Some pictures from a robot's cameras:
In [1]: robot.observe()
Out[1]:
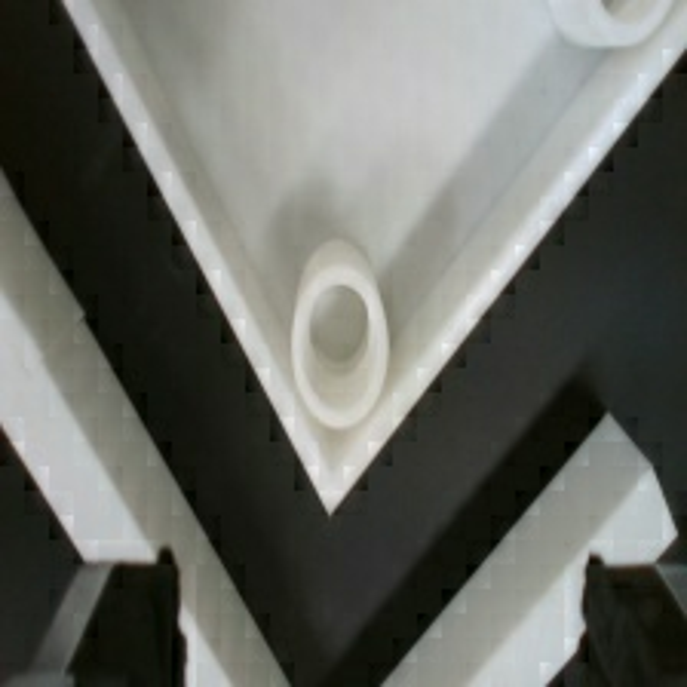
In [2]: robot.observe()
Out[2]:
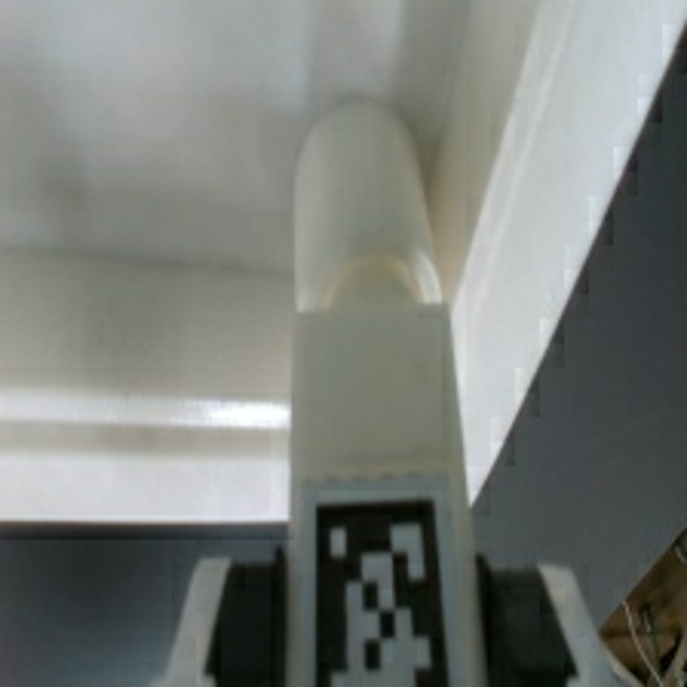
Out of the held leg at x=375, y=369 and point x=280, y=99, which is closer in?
The held leg at x=375, y=369
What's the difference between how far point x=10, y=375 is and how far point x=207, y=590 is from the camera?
1.5 in
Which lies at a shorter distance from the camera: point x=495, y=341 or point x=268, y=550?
Point x=495, y=341
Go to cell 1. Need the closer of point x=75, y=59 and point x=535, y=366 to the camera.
Point x=75, y=59
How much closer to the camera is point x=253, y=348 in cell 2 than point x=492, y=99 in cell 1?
2.0 in
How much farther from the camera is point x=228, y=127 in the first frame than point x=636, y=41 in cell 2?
3.6 in
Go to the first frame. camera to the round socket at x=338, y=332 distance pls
7.5 in
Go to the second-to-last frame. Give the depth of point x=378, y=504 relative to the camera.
8.0 in
